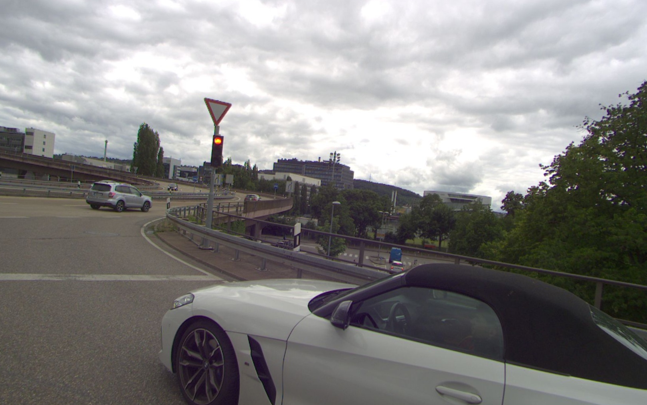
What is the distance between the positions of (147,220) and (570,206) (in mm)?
19657

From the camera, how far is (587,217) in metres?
14.6

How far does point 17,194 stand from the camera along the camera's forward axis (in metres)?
25.9

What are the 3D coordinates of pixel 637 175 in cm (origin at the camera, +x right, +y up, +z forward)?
(1166, 96, 1479)

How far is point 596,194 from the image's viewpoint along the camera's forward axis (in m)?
14.4

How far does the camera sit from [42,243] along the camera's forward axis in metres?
9.53

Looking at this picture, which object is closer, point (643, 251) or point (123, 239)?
point (123, 239)

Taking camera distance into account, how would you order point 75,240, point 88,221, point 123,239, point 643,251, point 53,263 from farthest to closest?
point 88,221
point 643,251
point 123,239
point 75,240
point 53,263

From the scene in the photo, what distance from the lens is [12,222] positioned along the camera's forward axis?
12.9 meters

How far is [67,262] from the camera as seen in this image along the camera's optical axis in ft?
25.0

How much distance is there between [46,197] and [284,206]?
29377 mm

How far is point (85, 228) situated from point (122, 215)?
28.8 ft

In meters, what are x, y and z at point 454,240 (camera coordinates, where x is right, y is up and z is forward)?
(19.96, -5.59, 60.18)

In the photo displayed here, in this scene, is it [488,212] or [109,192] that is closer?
[109,192]

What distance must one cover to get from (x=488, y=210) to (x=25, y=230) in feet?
170

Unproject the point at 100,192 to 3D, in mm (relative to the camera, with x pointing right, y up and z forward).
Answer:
(-12773, 510, 22590)

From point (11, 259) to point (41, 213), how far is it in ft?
40.4

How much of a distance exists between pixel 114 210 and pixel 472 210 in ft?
176

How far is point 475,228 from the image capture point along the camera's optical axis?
52.9 metres

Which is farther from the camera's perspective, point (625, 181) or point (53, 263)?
point (625, 181)

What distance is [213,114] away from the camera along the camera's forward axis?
11.9 metres

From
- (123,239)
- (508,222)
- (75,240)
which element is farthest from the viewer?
(508,222)

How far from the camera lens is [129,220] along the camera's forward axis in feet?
63.9
